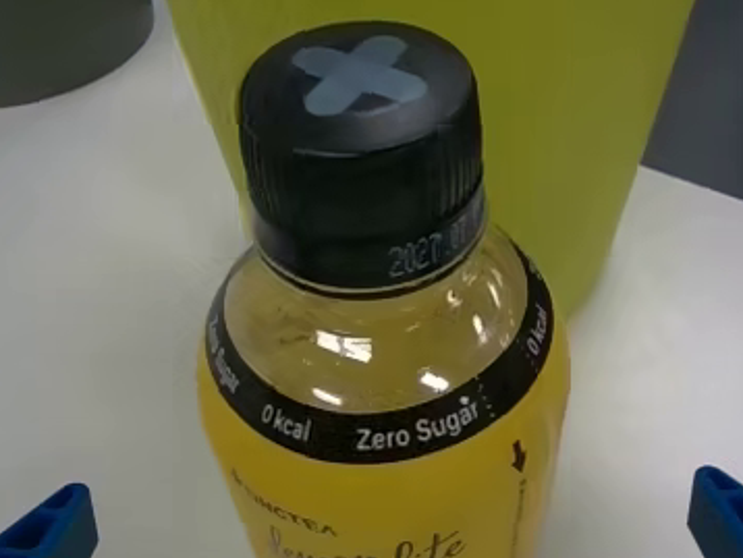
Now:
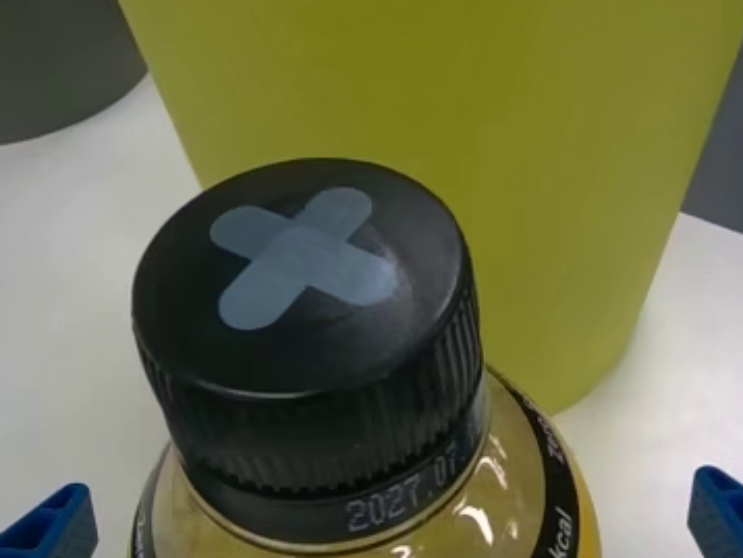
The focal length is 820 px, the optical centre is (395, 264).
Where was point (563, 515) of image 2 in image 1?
[541, 310]
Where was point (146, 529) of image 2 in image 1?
[219, 324]
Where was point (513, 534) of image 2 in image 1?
[504, 315]
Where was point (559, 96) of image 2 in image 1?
[538, 31]
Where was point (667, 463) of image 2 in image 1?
[632, 383]
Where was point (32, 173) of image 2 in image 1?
[37, 131]
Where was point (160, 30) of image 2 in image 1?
out of view
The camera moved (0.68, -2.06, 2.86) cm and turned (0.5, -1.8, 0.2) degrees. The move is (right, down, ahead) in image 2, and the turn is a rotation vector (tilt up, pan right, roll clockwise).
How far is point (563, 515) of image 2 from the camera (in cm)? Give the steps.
Same point in image 1: (541, 310)
Lens distortion: small
Corrected for the turn = (541, 310) rotated by (-0.5, 1.8, -0.2) degrees = (568, 317)
Disparity in y = 317 − 515 = -198 px
Pixels from centre = 317 − 264 = 53 px
Depth = (focal length × move down − pixels from centre × move ahead) / disparity = (820 × (-2.06) − 53 × 2.86) / (-198) = (-1689.2 − 151.58) / (-198) = -1840.78 / (-198) = 9.3 cm
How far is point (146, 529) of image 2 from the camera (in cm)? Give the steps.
Same point in image 1: (219, 324)
Lens distortion: small
Corrected for the turn = (219, 324) rotated by (-0.5, 1.8, -0.2) degrees = (246, 331)
Disparity in y = 331 − 529 = -198 px
Pixels from centre = 331 − 264 = 67 px
Depth = (focal length × move down − pixels from centre × move ahead) / disparity = (820 × (-2.06) − 67 × 2.86) / (-198) = (-1689.2 − 191.62) / (-198) = -1880.82 / (-198) = 9.5 cm
